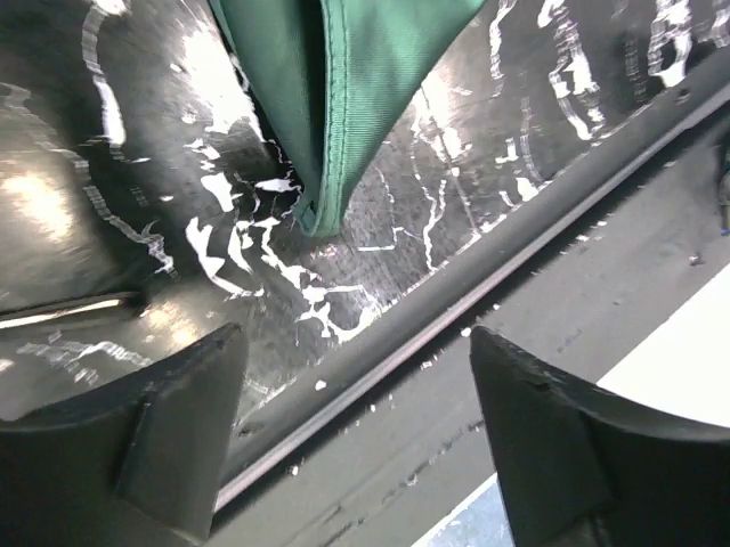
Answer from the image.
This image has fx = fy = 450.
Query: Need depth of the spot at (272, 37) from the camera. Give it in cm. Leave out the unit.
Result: 13.0
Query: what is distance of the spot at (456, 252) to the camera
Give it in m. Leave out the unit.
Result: 0.213
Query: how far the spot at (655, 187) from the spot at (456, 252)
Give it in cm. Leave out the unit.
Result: 13.9
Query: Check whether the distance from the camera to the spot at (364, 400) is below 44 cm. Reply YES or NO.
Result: YES
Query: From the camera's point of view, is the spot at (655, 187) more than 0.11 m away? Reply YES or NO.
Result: YES
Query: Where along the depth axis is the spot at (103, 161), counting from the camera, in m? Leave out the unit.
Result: 0.138
